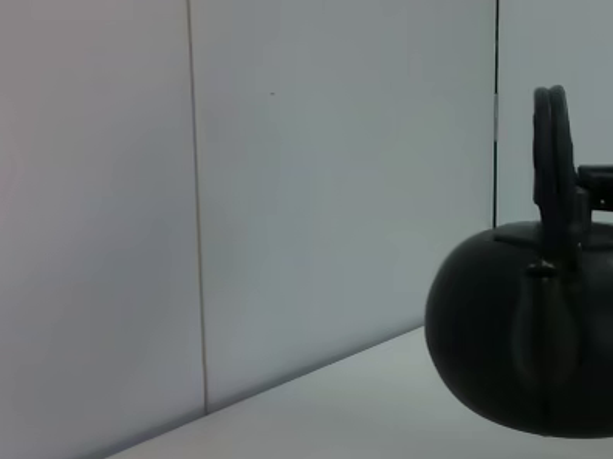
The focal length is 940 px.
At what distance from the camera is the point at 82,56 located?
0.540m

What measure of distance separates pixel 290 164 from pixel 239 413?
18.1 cm

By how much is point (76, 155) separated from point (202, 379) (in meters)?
0.182

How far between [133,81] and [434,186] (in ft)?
1.165

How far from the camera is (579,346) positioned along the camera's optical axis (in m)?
0.370

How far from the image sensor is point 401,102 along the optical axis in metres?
0.791

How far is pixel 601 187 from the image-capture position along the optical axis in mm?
456

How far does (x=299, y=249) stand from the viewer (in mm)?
706

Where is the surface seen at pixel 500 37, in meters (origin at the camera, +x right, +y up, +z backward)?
(0.188, 0.186, -0.908)

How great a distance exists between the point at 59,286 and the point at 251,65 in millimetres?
203

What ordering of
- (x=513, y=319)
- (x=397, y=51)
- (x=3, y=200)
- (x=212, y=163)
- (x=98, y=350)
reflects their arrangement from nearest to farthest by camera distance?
(x=513, y=319) → (x=3, y=200) → (x=98, y=350) → (x=212, y=163) → (x=397, y=51)

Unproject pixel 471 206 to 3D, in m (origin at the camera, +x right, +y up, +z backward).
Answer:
(0.159, 0.023, -0.904)

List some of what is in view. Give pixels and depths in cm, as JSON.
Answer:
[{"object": "pale grey wall panels", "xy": [58, 180], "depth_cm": 53.6}]

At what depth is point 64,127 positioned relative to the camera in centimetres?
53.6

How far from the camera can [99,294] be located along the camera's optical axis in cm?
56.7

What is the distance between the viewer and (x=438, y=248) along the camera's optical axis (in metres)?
0.864

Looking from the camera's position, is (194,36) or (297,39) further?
(297,39)

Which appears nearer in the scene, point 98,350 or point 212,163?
point 98,350
